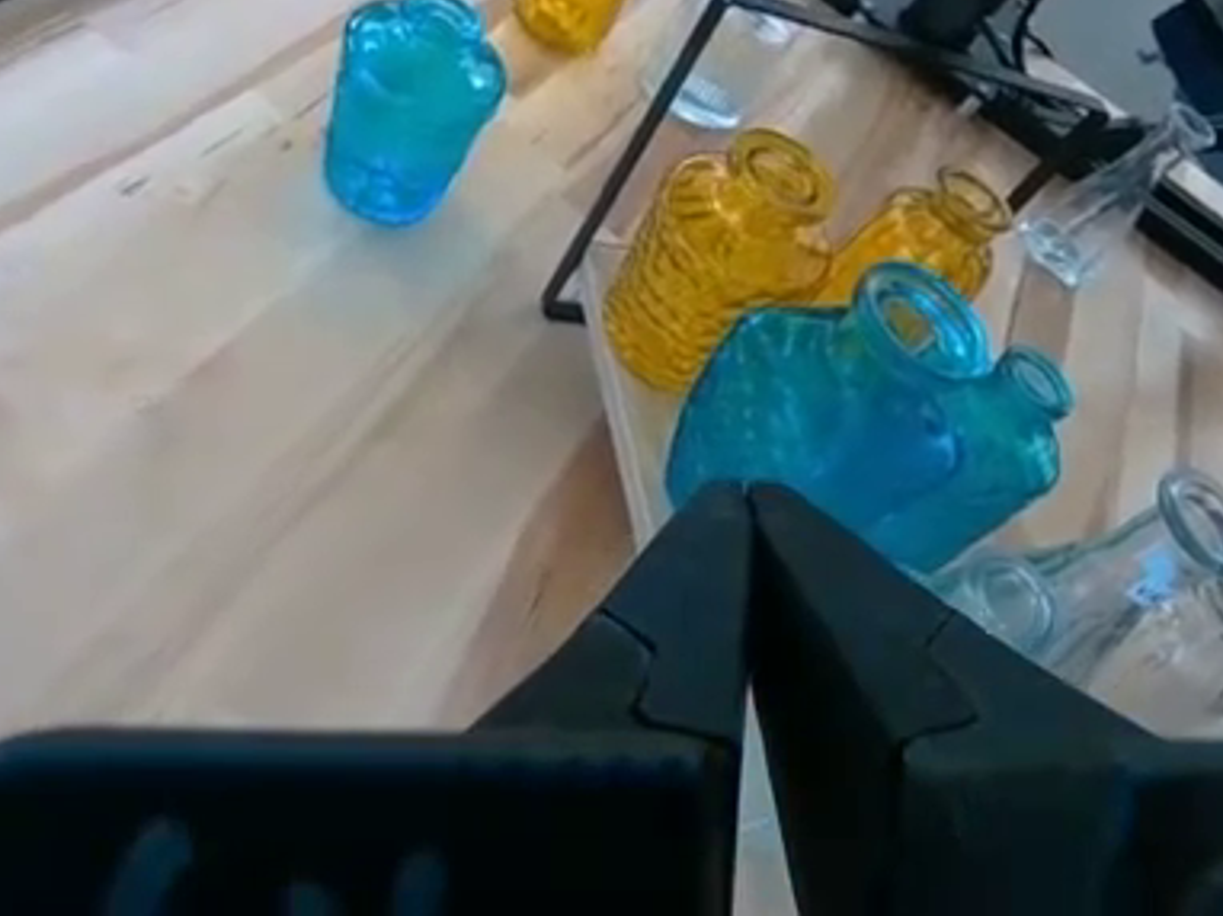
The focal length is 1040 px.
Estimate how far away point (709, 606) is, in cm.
7.4
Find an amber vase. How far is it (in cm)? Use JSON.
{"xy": [728, 257], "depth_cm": 37.7}
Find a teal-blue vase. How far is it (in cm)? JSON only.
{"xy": [421, 68], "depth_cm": 41.9}
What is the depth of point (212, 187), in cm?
44.3
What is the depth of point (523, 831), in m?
0.035
